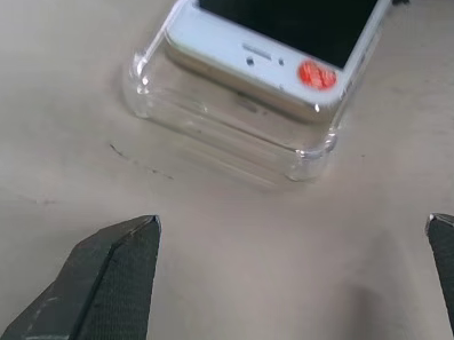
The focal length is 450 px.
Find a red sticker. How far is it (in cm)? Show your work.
Position in the image: (316, 77)
Edges: (299, 67), (334, 85)
Span in the image = sqrt((334 - 299)^2 + (85 - 67)^2) = 39 px
Real span: about 1.1 cm
Depth = focal length * real span / span in the image = 450 * 1.1 / 39 = 12.7 cm
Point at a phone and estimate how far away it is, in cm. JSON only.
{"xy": [280, 22], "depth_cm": 13.3}
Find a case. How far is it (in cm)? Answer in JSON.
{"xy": [262, 140], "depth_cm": 12.2}
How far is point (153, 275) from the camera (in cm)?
9.6
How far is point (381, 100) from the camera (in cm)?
13.8
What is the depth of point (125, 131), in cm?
12.0
